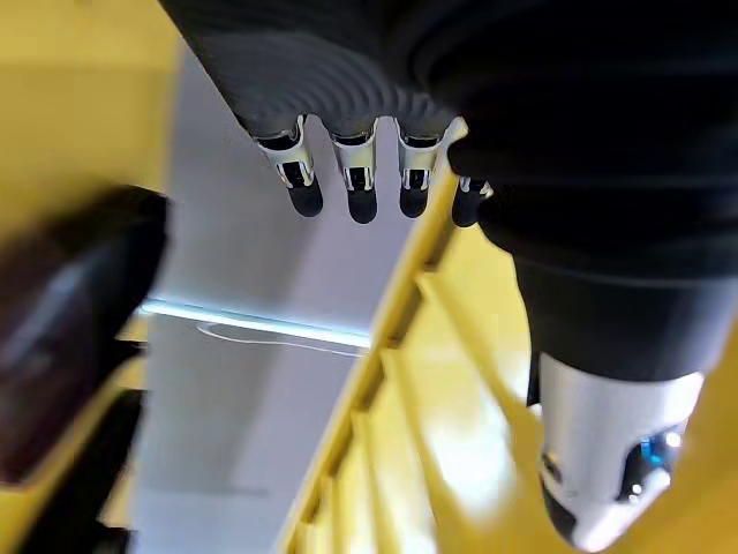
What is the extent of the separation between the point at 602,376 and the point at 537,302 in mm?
19

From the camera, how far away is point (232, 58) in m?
0.074

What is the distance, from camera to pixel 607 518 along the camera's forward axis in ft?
0.274

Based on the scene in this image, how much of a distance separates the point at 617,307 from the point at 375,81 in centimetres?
6.4

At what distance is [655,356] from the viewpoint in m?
0.064

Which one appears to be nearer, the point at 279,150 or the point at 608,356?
the point at 608,356

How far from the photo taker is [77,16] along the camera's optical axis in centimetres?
20.5

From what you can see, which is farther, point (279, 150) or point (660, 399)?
point (279, 150)

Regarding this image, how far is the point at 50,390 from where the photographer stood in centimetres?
22.4

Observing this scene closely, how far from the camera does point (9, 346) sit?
0.193 meters

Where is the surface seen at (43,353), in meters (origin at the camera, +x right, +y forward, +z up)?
(-0.198, 0.214, -0.033)

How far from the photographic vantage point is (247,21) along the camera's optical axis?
0.211ft

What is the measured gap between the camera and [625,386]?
0.227ft

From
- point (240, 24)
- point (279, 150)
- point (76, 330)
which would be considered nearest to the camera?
point (240, 24)

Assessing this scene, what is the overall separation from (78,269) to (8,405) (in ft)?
0.279

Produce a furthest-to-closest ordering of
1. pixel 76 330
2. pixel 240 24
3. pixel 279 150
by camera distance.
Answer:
1. pixel 76 330
2. pixel 279 150
3. pixel 240 24

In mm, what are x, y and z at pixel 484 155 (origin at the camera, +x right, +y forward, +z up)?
(18, 61, 24)

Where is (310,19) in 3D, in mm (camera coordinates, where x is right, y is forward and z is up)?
(-11, 61, 47)

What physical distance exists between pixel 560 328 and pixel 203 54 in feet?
0.298

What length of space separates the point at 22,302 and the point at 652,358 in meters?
0.279

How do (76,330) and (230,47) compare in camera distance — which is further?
(76,330)

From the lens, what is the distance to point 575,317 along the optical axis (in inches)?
2.67

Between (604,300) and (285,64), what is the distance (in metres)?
0.076
